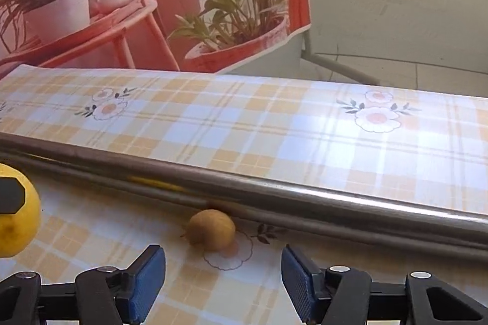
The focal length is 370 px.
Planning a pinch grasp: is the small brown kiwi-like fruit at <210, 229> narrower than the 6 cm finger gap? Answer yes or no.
yes

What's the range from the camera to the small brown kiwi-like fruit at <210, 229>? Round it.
The camera is 21 cm from the small brown kiwi-like fruit at <210, 229>.

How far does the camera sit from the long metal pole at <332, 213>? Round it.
It's about 20 cm away.

